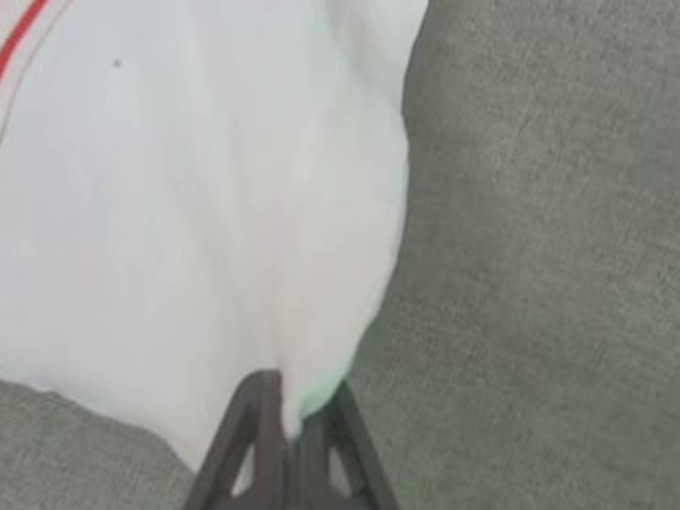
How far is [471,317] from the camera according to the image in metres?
0.185

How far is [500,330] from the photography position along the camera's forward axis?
0.604 feet

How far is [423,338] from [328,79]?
68mm

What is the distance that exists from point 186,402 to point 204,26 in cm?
7.6

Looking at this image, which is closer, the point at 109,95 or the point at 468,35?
the point at 109,95

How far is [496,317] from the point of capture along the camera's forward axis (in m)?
0.185

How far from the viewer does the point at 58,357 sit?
16.3 cm

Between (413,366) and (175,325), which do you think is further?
(413,366)

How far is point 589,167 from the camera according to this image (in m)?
0.187

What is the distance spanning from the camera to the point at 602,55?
19.1cm

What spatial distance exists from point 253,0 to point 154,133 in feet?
0.109

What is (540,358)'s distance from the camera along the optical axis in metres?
0.182

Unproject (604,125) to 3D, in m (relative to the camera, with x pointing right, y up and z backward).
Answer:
(0.061, 0.030, -0.188)

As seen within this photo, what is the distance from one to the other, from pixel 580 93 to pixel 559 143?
0.51 inches

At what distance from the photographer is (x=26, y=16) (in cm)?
17.7

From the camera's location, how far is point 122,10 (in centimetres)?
17.1

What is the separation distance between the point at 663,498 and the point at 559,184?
0.237 ft

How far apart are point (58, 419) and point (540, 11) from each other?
0.154 meters

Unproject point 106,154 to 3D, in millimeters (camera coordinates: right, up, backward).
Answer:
(-49, 21, -165)

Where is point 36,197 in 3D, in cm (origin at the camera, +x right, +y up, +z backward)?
(-6.6, 1.2, -16.9)
